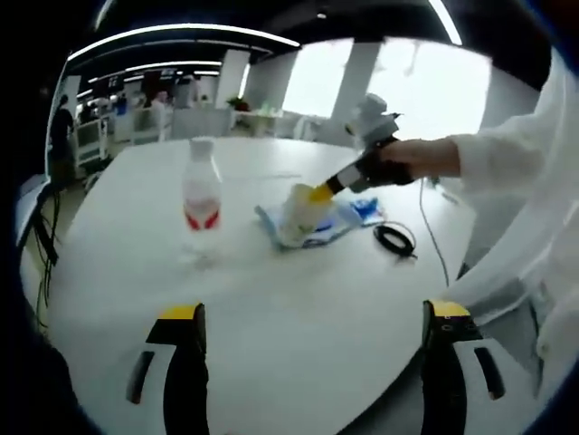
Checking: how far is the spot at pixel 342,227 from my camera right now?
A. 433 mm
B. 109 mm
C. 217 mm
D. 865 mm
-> A. 433 mm
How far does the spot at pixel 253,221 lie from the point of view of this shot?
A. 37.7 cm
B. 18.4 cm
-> A. 37.7 cm
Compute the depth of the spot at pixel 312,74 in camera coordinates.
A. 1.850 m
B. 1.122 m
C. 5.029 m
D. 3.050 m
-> D. 3.050 m
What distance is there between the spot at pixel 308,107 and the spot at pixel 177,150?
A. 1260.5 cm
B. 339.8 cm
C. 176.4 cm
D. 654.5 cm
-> B. 339.8 cm
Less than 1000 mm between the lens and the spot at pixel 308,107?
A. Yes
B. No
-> B. No
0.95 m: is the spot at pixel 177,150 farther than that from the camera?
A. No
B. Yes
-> A. No
